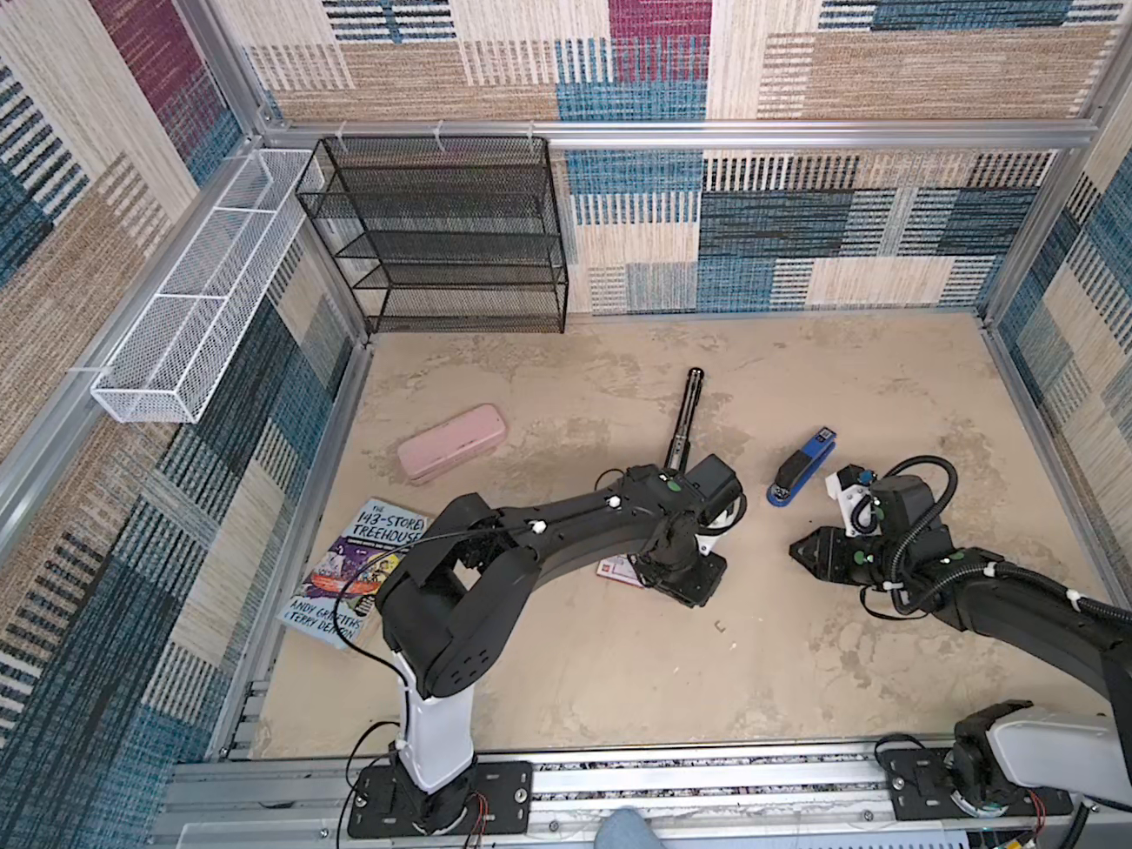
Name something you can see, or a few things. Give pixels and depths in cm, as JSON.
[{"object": "black mesh shelf rack", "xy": [436, 235], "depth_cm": 112.7}, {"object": "white wire basket", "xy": [171, 356], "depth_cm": 71.9}, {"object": "grey rounded object", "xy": [624, 832], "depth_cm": 69.9}]
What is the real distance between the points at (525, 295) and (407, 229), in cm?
23.3
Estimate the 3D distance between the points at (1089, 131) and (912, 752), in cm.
89.2
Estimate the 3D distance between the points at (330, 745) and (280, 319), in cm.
60.7
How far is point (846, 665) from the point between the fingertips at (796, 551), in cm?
15.3
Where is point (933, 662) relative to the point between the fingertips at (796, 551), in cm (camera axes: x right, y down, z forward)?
16.4, 12.9, -5.4
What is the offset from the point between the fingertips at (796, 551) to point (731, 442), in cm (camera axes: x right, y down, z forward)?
-7.0, -13.4, 16.4
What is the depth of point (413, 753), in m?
0.601
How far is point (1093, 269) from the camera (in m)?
1.009
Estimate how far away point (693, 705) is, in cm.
81.0
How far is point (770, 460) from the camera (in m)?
1.043
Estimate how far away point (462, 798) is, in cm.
67.1
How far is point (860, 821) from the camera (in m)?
0.740
